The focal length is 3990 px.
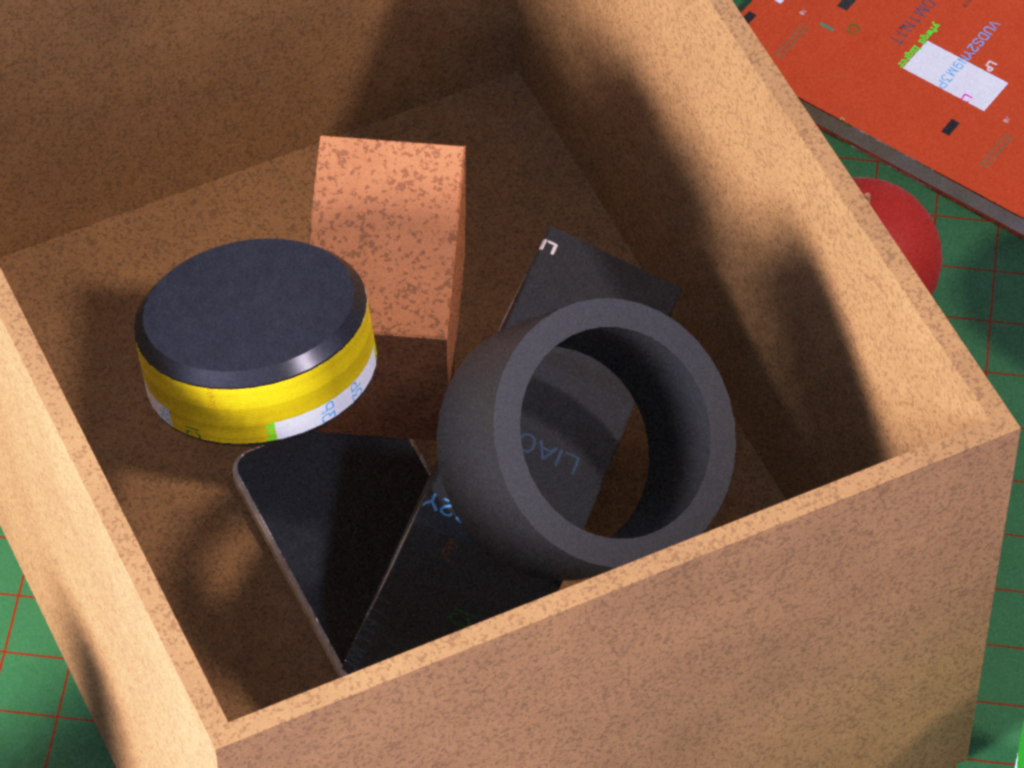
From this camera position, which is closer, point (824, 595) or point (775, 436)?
point (824, 595)

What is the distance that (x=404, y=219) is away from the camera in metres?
1.505

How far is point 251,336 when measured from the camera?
1424 millimetres

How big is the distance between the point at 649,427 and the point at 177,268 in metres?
0.183

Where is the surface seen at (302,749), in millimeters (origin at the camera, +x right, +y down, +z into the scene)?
(-69, 121, 1323)

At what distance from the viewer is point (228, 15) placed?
1645 mm

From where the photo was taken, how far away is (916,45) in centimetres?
175.0

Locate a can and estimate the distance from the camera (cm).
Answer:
[255, 342], 142.1 cm

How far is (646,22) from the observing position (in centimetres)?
156.9

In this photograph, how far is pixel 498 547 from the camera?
143.0 centimetres

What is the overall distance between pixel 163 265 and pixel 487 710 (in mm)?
399

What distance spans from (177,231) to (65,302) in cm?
5.9

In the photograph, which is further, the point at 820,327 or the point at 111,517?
the point at 820,327

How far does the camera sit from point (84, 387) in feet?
5.434

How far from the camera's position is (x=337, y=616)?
157.8cm

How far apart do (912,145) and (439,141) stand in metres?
0.204

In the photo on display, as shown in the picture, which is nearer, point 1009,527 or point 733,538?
point 733,538

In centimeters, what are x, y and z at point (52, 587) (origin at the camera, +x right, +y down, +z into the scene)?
(-17.7, 7.8, 153.6)

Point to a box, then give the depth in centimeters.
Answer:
(399, 269), 149.6 centimeters
